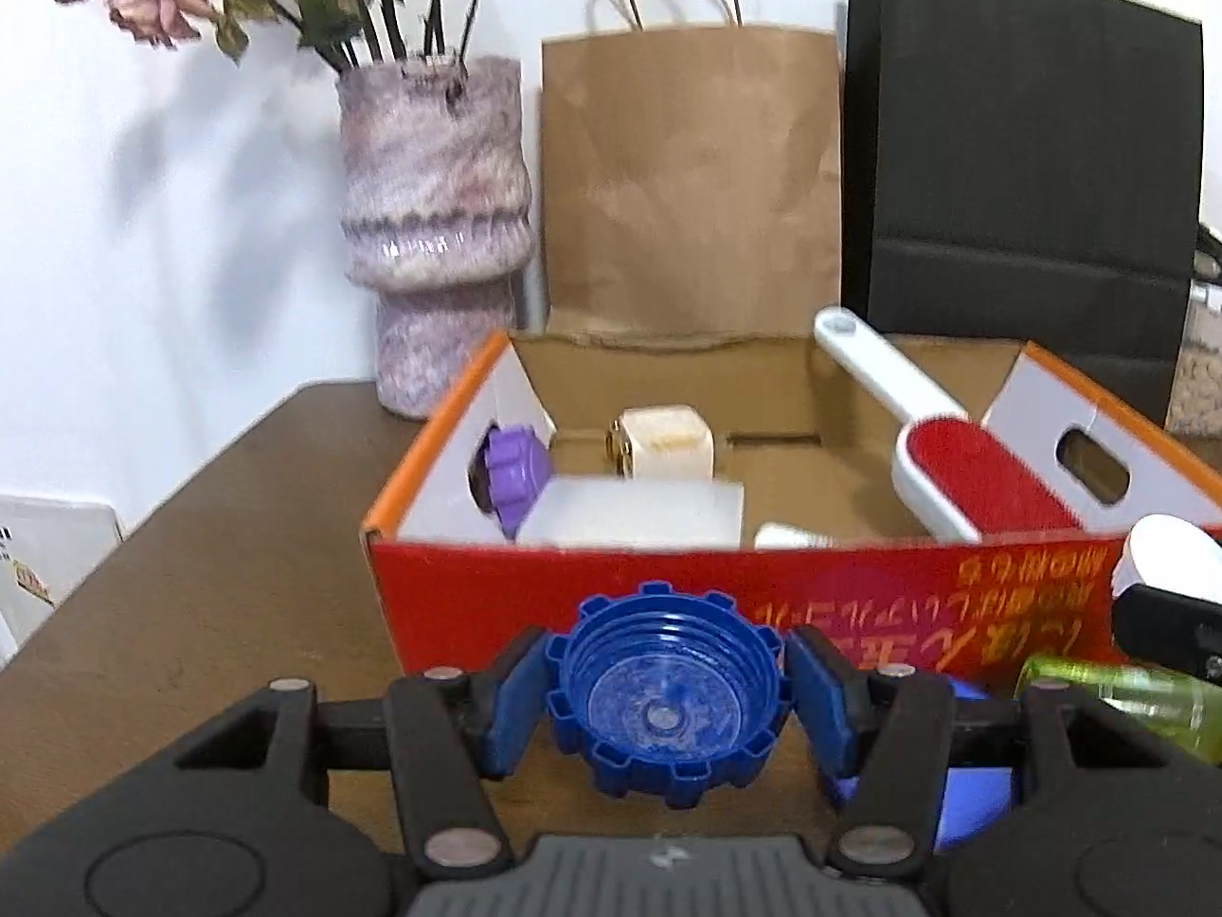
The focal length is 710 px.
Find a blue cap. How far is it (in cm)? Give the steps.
Pixel: (668, 693)
Opposite edges: (552, 673), (786, 717)
Size in pixels = √((786 - 552)² + (717 - 673)²) = 238 px
Real size ≈ 4.7 cm
Distance from the camera = focal length × real size / size in pixels = 710 × 4.7 / 238 = 14.0 cm
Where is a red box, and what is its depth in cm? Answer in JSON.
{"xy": [772, 603], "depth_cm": 20.9}
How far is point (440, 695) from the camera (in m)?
0.096
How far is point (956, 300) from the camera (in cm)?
42.2
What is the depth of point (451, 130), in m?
0.377
